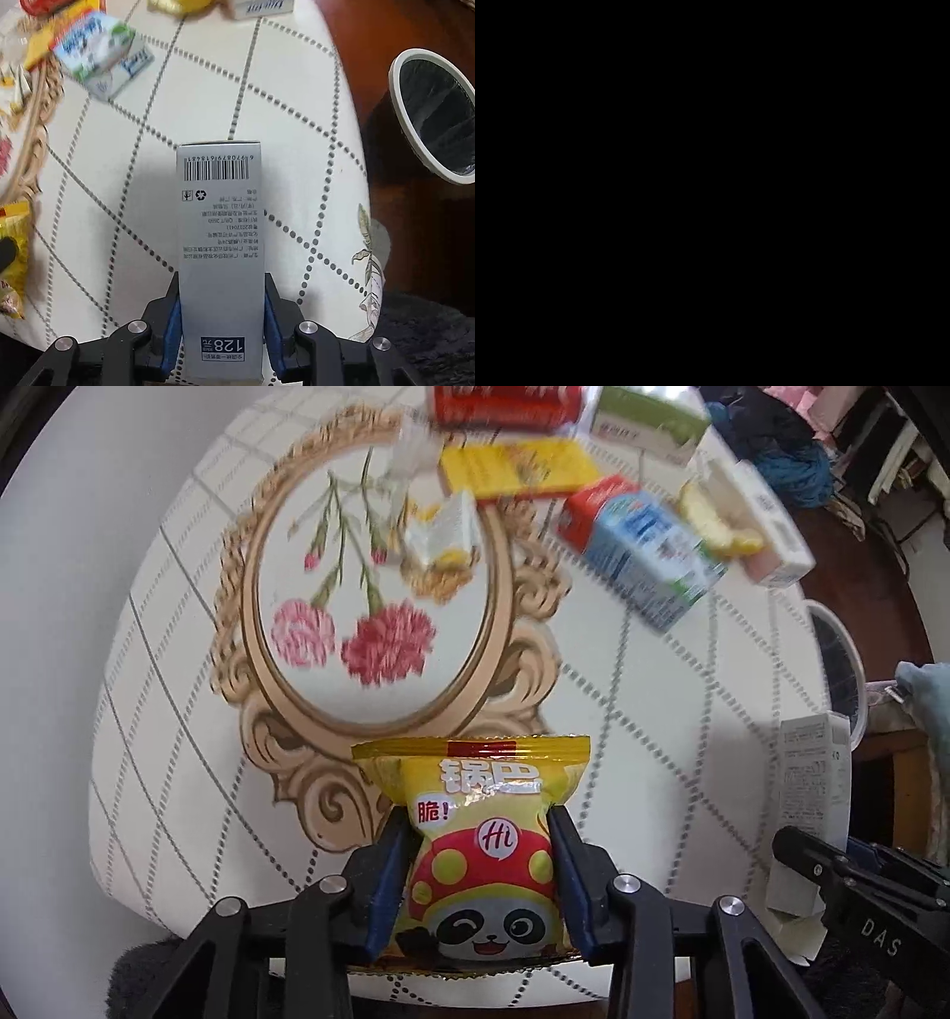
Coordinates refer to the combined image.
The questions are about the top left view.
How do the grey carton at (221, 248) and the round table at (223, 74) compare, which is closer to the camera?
The grey carton
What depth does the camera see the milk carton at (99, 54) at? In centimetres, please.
12.3 centimetres
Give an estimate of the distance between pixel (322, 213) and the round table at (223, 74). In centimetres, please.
9.8 centimetres
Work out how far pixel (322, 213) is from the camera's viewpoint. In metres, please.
0.122 metres
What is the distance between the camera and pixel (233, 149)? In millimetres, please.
92 millimetres
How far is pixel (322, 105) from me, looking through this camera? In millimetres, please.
130 millimetres
